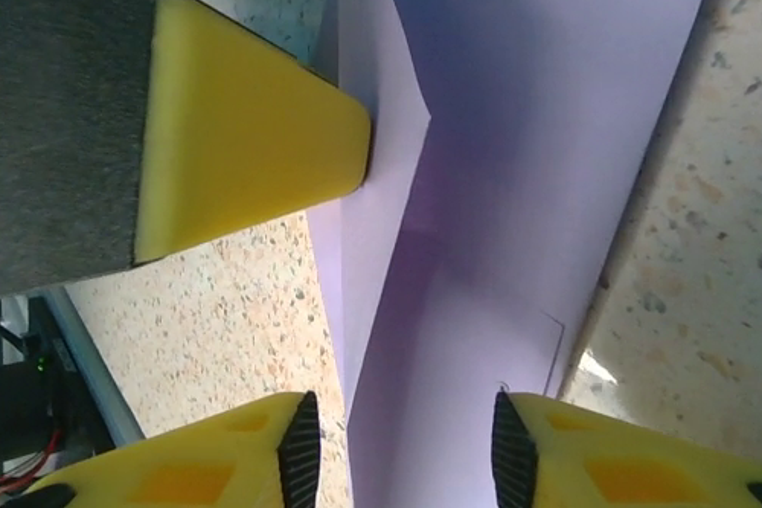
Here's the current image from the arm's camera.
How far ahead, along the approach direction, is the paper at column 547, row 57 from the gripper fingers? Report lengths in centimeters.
About 3.7 cm
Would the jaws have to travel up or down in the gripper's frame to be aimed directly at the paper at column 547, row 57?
Up
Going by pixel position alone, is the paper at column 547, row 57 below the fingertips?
No
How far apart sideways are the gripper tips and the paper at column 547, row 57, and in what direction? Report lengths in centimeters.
Right: 2.5 cm
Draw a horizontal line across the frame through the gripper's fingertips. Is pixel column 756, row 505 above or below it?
Below
